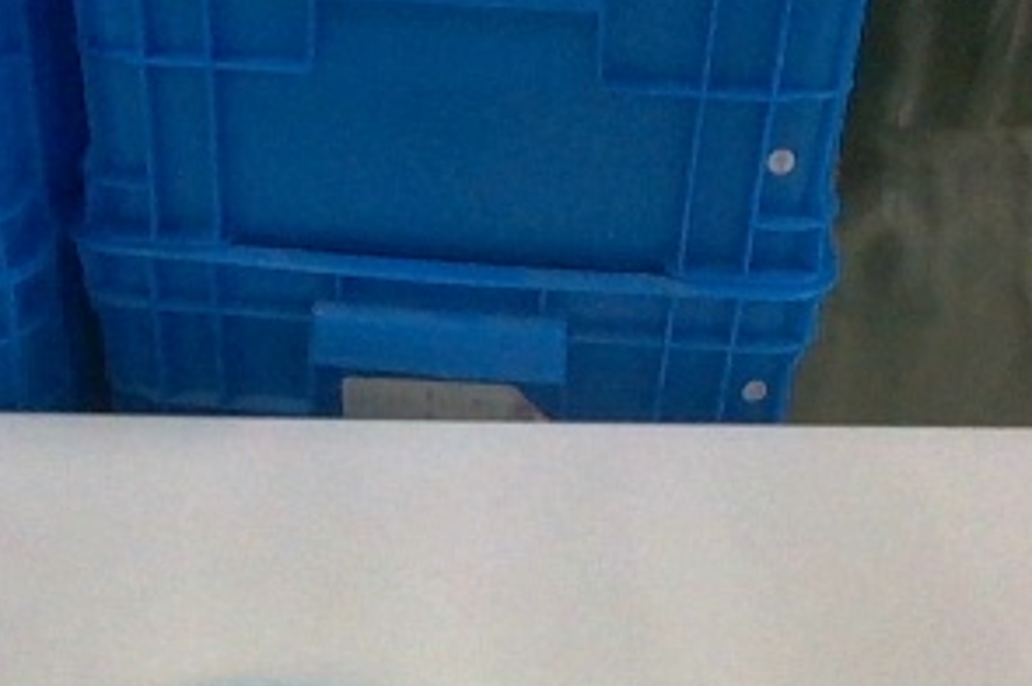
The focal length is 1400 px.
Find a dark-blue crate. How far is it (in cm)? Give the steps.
Location: (432, 64)
Edge pixels: (84, 58), (854, 61)
Span in pixels = √((854 - 84)² + (61 - 58)²) = 770 px
Physical span ≈ 28.8 cm
Depth = focal length · physical span / span in pixels = 1400 · 28.8 / 770 = 52.4 cm
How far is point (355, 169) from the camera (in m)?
0.545
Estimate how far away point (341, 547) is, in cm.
48.8
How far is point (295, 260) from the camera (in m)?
0.560
